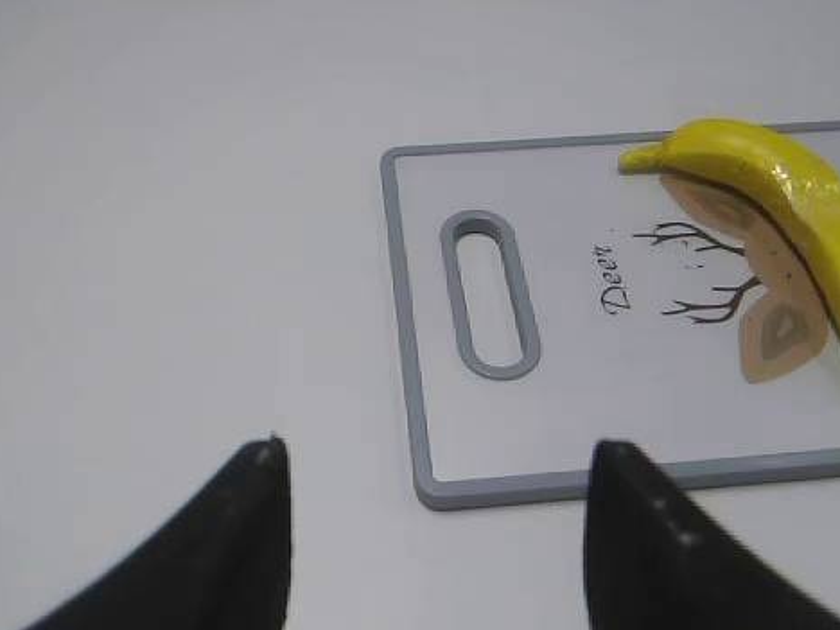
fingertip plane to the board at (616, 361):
283 mm
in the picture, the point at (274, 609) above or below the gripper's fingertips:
Below
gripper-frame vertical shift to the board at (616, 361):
Down by 116 mm
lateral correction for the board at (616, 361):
Right
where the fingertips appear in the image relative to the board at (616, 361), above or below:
Below
